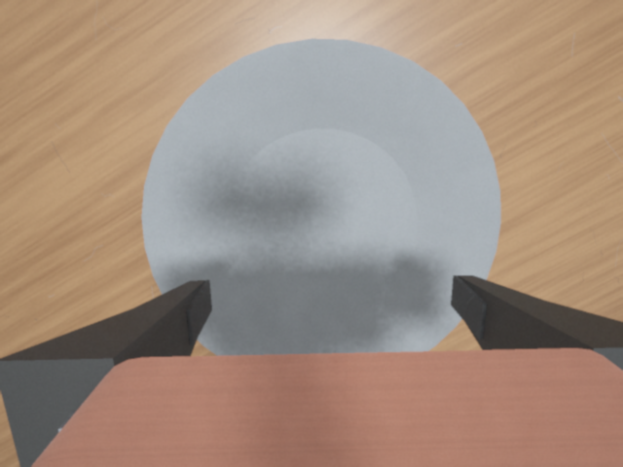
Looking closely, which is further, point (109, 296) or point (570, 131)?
point (109, 296)

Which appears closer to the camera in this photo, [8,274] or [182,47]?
[182,47]

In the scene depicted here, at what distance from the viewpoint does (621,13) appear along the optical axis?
0.760 feet

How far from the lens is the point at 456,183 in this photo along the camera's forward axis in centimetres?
24.3

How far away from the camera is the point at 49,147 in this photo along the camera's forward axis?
0.24 metres

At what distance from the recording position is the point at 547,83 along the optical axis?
0.24 metres

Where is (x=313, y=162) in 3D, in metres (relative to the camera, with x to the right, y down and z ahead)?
(0.002, -0.046, 0.247)

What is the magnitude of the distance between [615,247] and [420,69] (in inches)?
7.66

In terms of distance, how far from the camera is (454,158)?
0.779 feet

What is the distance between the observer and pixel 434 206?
253 mm

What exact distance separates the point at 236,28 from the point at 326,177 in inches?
4.10

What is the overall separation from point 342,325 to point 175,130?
170 mm

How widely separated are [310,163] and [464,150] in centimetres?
9.6

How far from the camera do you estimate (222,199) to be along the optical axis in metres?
0.25

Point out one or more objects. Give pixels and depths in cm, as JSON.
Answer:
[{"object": "plate", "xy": [322, 201], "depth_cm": 25.4}]

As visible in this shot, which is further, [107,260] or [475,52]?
[107,260]

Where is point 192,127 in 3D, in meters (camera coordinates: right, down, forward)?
(-0.070, -0.062, 0.225)

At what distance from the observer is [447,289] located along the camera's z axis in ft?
0.86
